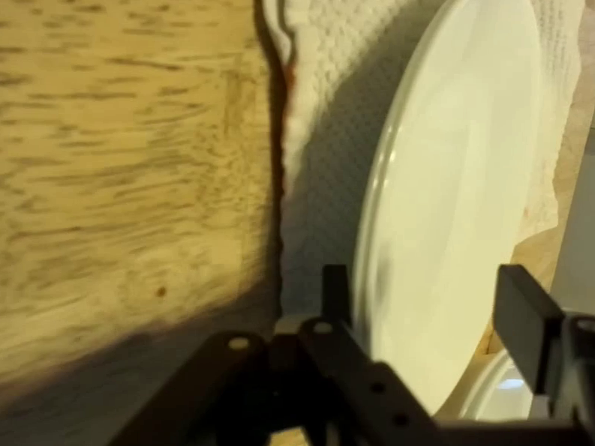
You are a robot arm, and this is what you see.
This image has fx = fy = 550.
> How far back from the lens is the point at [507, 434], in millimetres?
I'd estimate 91 millimetres.
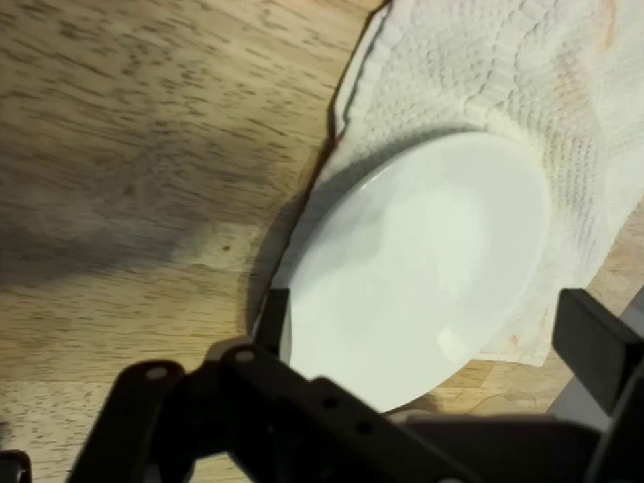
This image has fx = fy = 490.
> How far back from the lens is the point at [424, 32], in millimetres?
I'd estimate 194 millimetres.
